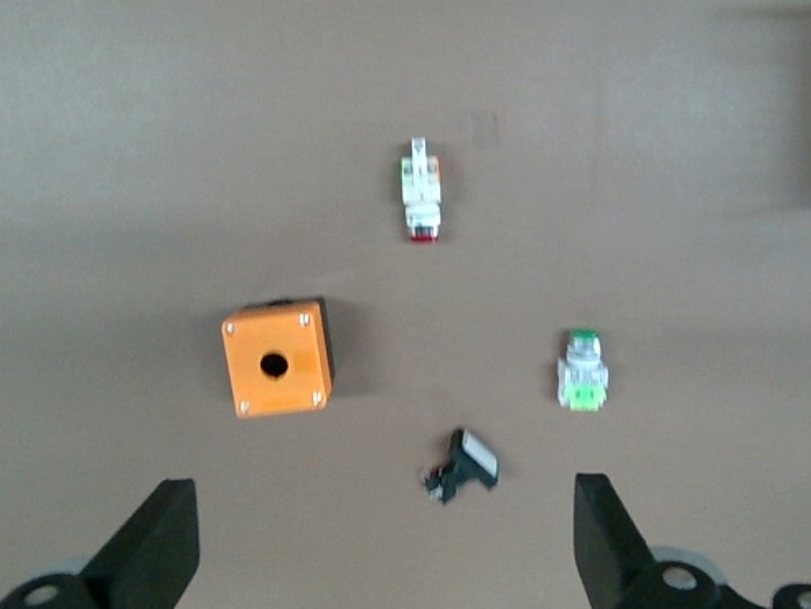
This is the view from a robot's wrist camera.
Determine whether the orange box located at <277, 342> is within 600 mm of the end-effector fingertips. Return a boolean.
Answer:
True
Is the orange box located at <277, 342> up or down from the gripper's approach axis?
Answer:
Down
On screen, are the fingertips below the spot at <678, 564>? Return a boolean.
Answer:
False
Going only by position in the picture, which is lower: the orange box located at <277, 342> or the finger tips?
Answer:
The finger tips
